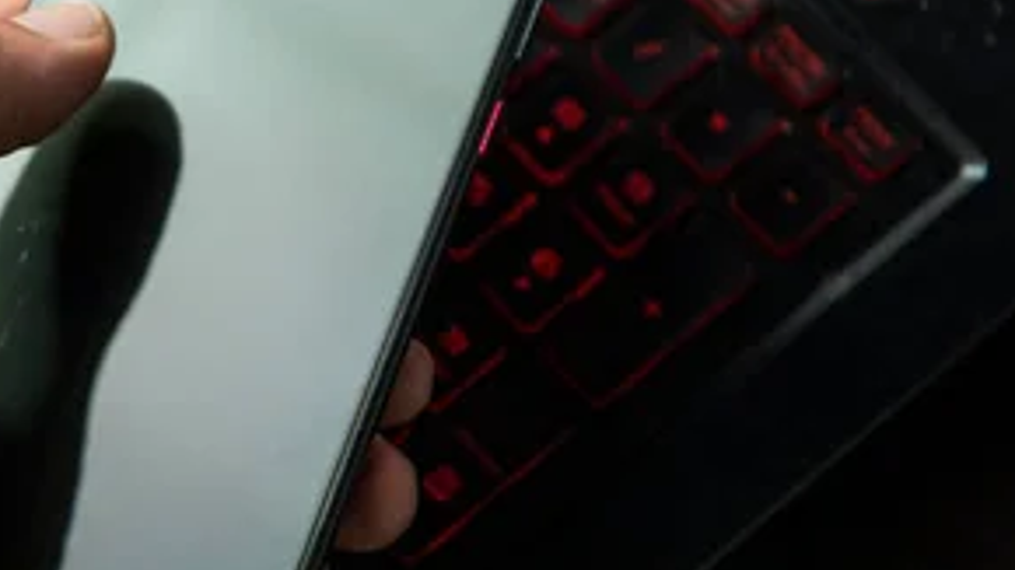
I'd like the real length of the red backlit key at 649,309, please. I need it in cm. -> 3.4 centimeters
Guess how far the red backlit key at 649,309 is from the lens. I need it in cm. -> 46.3 centimeters
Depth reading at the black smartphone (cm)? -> 45.0 centimeters
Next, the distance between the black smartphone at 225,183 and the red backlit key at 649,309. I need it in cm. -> 7.0 centimeters
